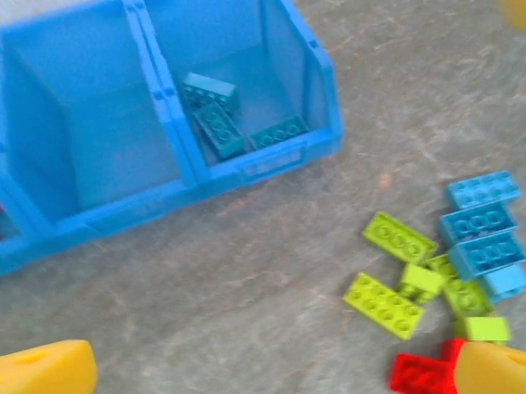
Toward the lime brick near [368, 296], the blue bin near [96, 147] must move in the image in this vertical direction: down.
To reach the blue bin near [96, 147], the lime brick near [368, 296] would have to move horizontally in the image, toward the left.
